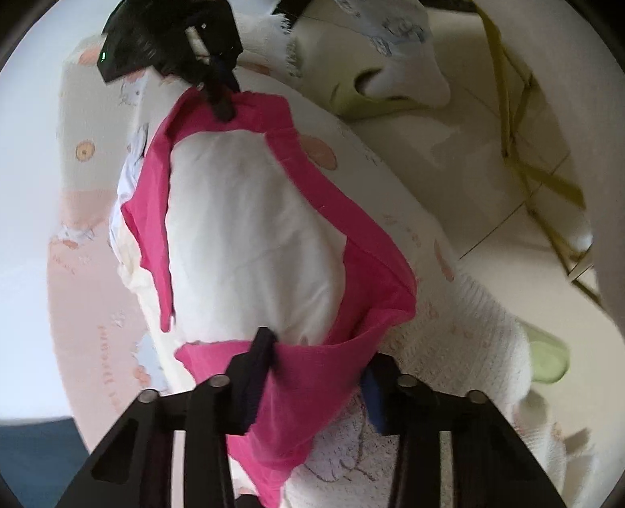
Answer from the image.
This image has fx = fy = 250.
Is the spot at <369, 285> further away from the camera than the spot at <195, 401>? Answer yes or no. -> Yes
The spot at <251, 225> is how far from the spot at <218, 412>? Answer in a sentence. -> From the spot at <218, 412> to the spot at <251, 225> it is 3.2 inches.
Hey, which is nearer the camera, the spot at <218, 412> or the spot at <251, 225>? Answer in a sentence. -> In the depth comparison of the spot at <218, 412> and the spot at <251, 225>, the closer one is the spot at <218, 412>.
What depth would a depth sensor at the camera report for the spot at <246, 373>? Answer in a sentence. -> Measured from the camera, the spot at <246, 373> is 3.0 inches away.
